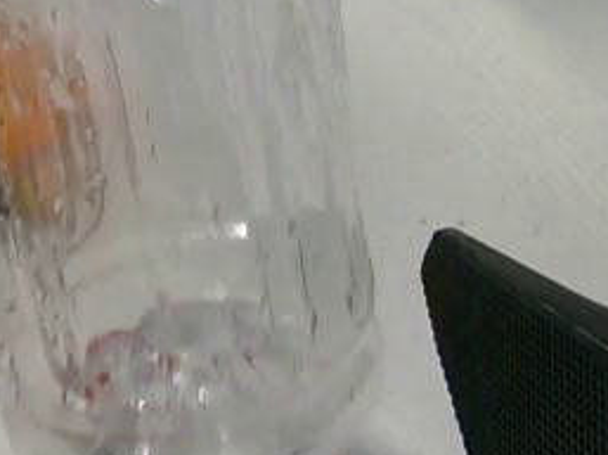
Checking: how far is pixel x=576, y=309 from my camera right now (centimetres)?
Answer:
11.4
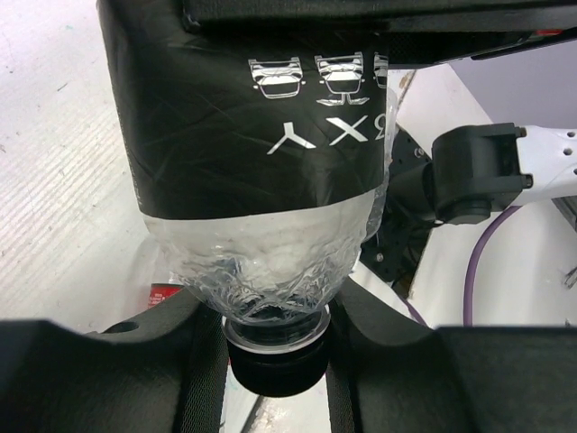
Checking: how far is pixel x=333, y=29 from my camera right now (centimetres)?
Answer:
6.3
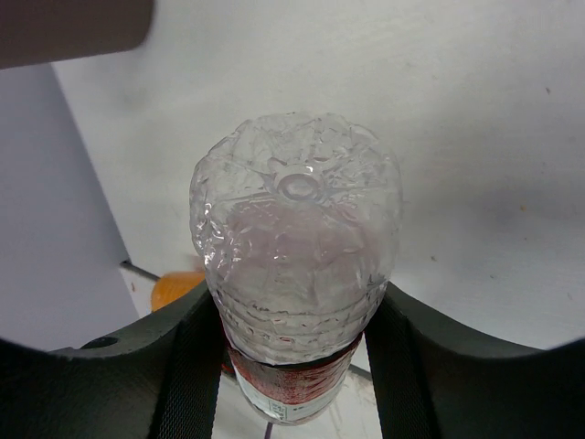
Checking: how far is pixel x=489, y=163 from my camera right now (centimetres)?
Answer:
16.6
